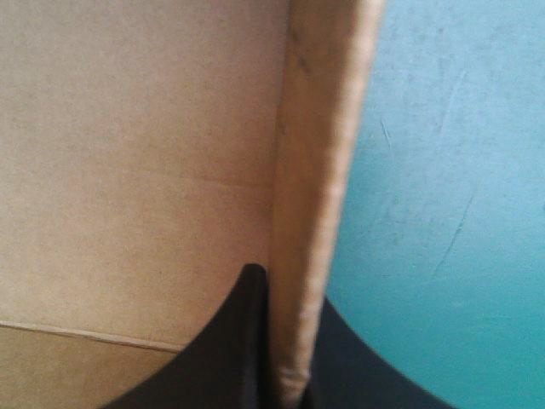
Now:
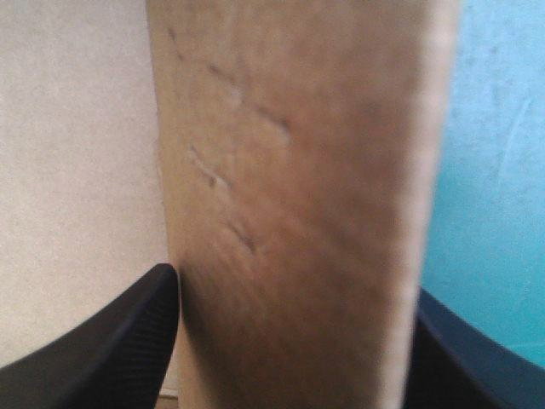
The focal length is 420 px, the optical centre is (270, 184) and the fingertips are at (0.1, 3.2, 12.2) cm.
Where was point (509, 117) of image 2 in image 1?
[450, 84]
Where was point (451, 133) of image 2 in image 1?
[407, 94]
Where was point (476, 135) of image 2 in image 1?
[425, 97]
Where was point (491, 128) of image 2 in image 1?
[437, 92]
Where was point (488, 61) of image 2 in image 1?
[435, 39]
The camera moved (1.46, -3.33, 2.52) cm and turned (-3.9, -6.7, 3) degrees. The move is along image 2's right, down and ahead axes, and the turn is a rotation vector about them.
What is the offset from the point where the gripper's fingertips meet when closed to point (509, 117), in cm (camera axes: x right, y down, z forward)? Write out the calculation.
Same point in image 1: (450, 84)
Lens distortion: small
Without the rotation = (450, 84) rotated by (3.9, 6.7, -3) degrees = (509, 35)
Parallax in y = 35 - 117 = -82 px
Pixels from centre = 35 - 184 = -149 px
Depth = (focal length · move down - pixels from centre · move ahead) / parallax = (420 · (-3.33) - (-149) · 2.52) / (-82) = (-1398.6 - (-375.48)) / (-82) = -1023.12 / (-82) = 12.5 cm
Right of the camera = (x - centre x) · depth / focal length = (509 - 270) · 12.5 / 420 = 7.1 cm
Down from the camera = (y - centre y) · depth / focal length = (117 - 184) · 12.5 / 420 = -2.0 cm
From the fingertips = (right, down, depth) - fingertips = (7.1, -2.0, 12.5) - (0.1, 3.2, 12.2) = (7.0, -5.2, 0.3) cm
Between the fingers? no
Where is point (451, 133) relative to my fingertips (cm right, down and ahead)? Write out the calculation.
Same point in image 1: (407, 94)
Lens distortion: small
Without the rotation = (407, 94) rotated by (3.9, 6.7, -3) degrees = (461, 50)
Parallax in y = 50 - 133 = -83 px
Pixels from centre = 50 - 184 = -134 px
Depth = (focal length · move down - pixels from centre · move ahead) / parallax = (420 · (-3.33) - (-134) · 2.52) / (-83) = (-1398.6 - (-337.68)) / (-83) = -1060.92 / (-83) = 12.8 cm
Right of the camera = (x - centre x) · depth / focal length = (451 - 270) · 12.8 / 420 = 5.5 cm
Down from the camera = (y - centre y) · depth / focal length = (133 - 184) · 12.8 / 420 = -1.6 cm
From the fingertips = (right, down, depth) - fingertips = (5.5, -1.6, 12.8) - (0.1, 3.2, 12.2) = (5.4, -4.8, 0.6) cm
Between the fingers? no
